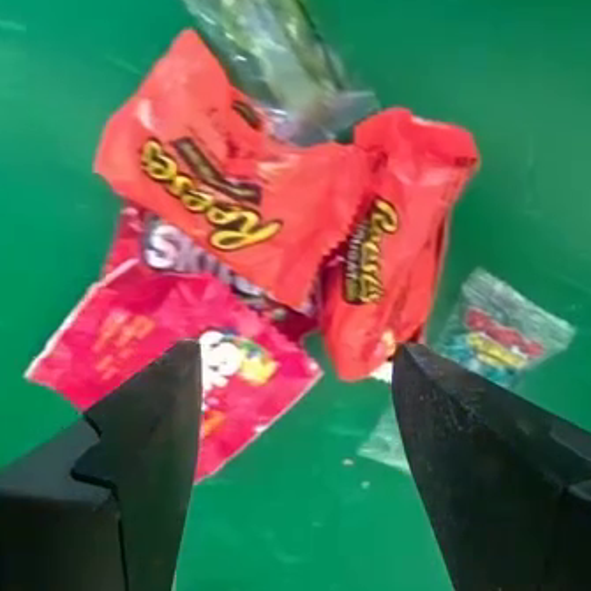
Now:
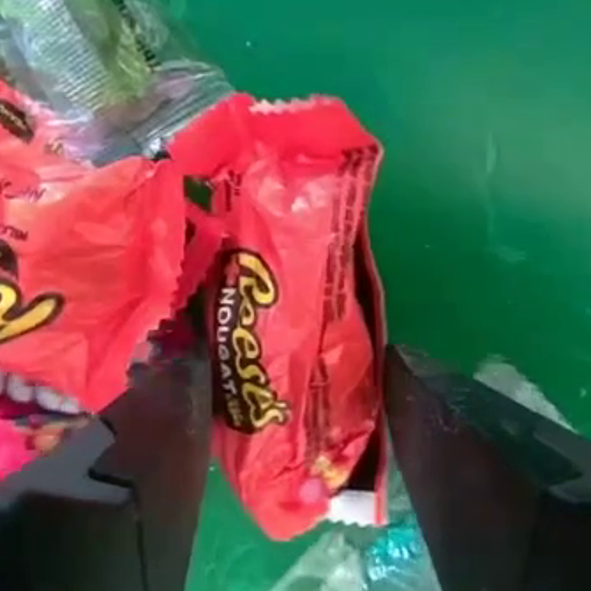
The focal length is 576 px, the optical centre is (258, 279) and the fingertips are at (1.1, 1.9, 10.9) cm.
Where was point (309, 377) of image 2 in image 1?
[402, 278]
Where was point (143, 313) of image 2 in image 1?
[325, 236]
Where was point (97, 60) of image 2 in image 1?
[308, 82]
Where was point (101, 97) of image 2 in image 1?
[307, 104]
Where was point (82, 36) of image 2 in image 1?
[301, 67]
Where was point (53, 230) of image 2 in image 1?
[281, 180]
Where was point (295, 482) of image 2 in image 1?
[370, 342]
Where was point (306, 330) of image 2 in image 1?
[412, 250]
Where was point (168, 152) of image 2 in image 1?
[351, 141]
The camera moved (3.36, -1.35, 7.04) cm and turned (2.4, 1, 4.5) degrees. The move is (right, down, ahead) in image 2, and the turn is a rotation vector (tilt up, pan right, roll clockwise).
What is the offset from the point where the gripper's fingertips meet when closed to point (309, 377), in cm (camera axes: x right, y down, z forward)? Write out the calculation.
In image 1: (402, 278)
Lens distortion: small
With the camera's turn undone = (402, 278) rotated by (-2.4, -1, -4.5) degrees = (392, 291)
Shift in y = 291 - 377 = -86 px
Pixels from centre = 291 - 279 = 12 px
Depth = (focal length * move down - pixels from centre * move ahead) / shift = (576 * (-1.35) - 12 * 7.04) / (-86) = (-777.6 - 84.48) / (-86) = -862.08 / (-86) = 10.0 cm
Right of the camera = (x - centre x) * depth / focal length = (309 - 258) * 10.0 / 576 = 0.9 cm
Down from the camera = (y - centre y) * depth / focal length = (377 - 279) * 10.0 / 576 = 1.7 cm
Offset = (right, down, depth) - fingertips = (0.9, 1.7, 10.0) - (1.1, 1.9, 10.9) = (-0.2, -0.2, -0.9) cm
Would the fingertips close on that exact spot? yes
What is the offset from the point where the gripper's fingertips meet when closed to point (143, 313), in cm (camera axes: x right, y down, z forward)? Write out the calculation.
In image 1: (325, 236)
Lens distortion: small
With the camera's turn undone = (325, 236) rotated by (-2.4, -1, -4.5) degrees = (312, 256)
Shift in x = 312 - 143 = 169 px
Pixels from centre = 312 - 258 = 54 px
Depth = (focal length * move right - pixels from centre * move ahead) / shift = (576 * 3.36 - 54 * 7.04) / 169 = (1935.36 - 380.16) / 169 = 1555.2 / 169 = 9.2 cm
Right of the camera = (x - centre x) * depth / focal length = (143 - 258) * 9.2 / 576 = -1.8 cm
Down from the camera = (y - centre y) * depth / focal length = (313 - 279) * 9.2 / 576 = 0.5 cm
Offset = (right, down, depth) - fingertips = (-1.8, 0.5, 9.2) - (1.1, 1.9, 10.9) = (-2.9, -1.4, -1.7) cm
Would the fingertips close on that exact spot? no
